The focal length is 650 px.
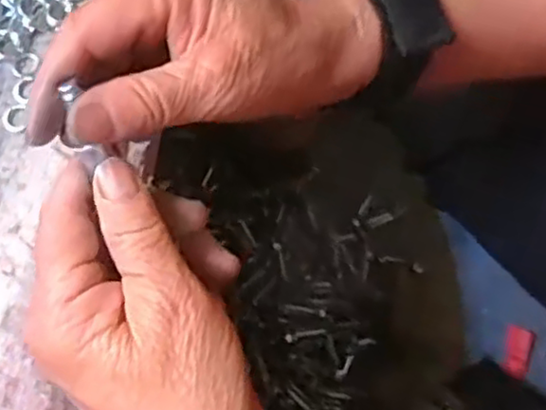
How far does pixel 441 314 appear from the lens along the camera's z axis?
2.632 ft

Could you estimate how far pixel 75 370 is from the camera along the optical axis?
20.2cm

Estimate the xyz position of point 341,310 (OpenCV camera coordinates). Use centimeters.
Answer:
(6.8, 11.2, 76.7)

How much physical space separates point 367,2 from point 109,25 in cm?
9.9

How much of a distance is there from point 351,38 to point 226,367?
0.123 metres

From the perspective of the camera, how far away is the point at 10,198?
26.8 cm

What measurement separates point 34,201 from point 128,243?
0.077 meters

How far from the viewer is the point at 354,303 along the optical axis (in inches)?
30.66

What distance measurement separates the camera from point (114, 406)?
7.96 inches

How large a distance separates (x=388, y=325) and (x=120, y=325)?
0.611 metres

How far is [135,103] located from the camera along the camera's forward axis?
8.04 inches

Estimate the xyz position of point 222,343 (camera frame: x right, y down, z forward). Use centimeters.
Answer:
(-1.7, 4.2, 21.0)

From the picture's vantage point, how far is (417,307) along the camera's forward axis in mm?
800

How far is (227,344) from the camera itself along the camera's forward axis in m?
0.212

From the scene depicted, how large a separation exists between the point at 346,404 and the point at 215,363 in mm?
568

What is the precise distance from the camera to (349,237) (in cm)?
80.8

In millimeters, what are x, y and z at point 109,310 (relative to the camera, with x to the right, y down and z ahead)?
(-52, 33, 207)
